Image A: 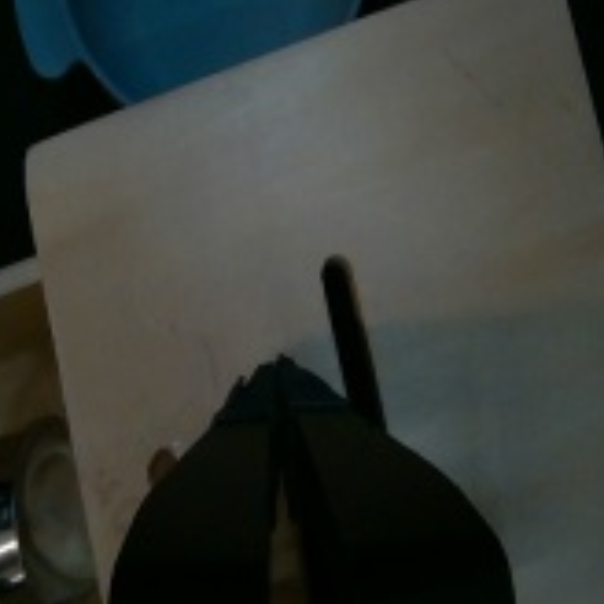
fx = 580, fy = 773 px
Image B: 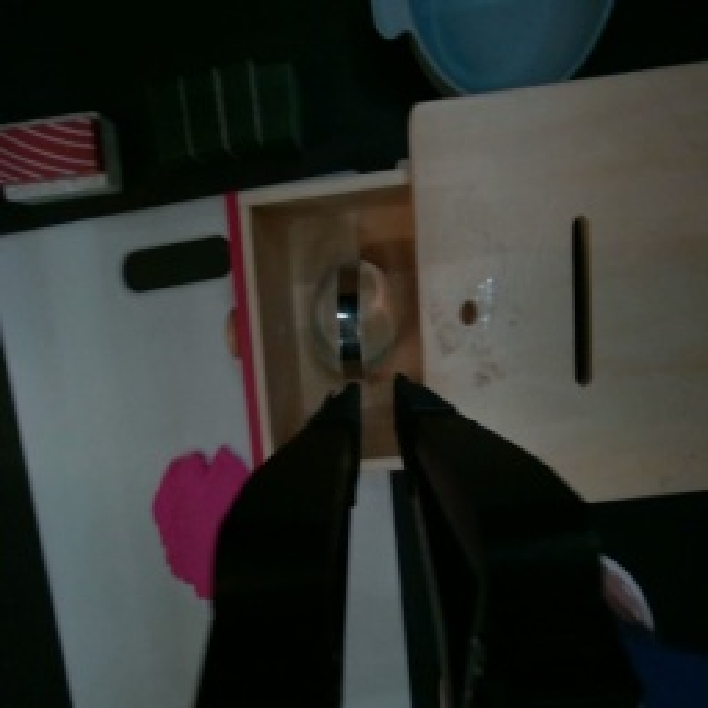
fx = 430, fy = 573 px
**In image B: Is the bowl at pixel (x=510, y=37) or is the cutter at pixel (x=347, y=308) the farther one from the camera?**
the bowl

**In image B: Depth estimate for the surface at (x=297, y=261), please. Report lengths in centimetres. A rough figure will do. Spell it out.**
thirty-one centimetres

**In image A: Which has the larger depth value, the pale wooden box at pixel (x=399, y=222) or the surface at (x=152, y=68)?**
the surface at (x=152, y=68)

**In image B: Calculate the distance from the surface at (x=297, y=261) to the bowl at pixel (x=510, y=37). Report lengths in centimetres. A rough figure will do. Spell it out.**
nineteen centimetres

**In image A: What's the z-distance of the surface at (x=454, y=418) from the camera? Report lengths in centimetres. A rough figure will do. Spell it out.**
fourteen centimetres

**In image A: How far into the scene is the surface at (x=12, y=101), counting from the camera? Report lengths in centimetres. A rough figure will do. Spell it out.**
twenty-four centimetres

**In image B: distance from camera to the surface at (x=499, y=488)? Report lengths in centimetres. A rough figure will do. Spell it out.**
eight centimetres

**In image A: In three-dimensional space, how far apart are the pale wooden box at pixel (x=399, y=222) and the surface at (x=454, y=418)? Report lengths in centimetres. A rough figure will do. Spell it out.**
four centimetres

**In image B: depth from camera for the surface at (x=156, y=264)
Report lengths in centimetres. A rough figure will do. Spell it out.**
thirty-two centimetres

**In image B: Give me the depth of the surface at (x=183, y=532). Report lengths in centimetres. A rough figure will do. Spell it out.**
thirty-four centimetres

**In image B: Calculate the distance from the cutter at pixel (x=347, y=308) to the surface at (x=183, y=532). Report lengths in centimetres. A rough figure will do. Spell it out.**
twenty-one centimetres

